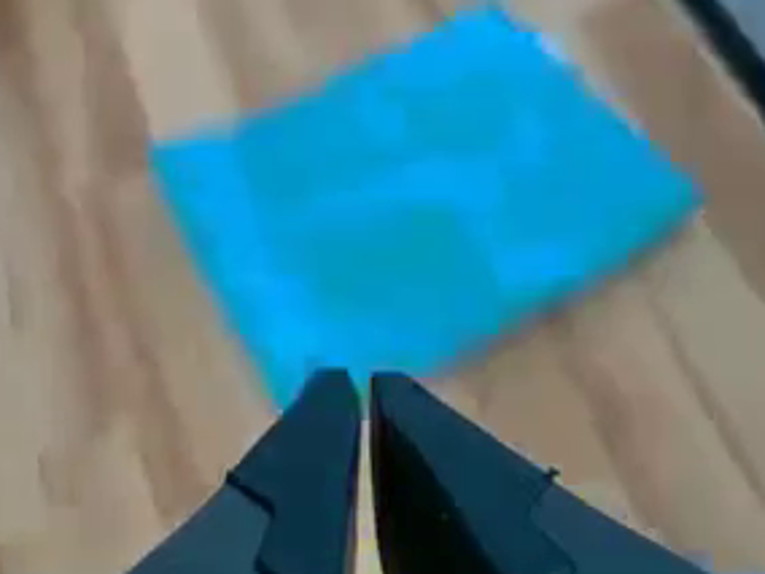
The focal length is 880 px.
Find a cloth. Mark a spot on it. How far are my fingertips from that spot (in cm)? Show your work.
Where the fingertips would meet: pixel (370, 421), depth ≈ 11.0 cm
Cloth: pixel (424, 214), depth ≈ 39.8 cm
Ahead = object depth - fingertip depth = 39.8 - 11.0 = 28.8 cm
Right of the fingertips ≈ 5.1 cm
Down from the fingertips ≈ -4.4 cm
Straight-line distance = √(ahead² + right² + down²) = √(28.8² + 5.1² + (-4.4)²) = 29.6 cm
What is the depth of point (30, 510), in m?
0.367
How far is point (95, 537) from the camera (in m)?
0.358
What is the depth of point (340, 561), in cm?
6.2
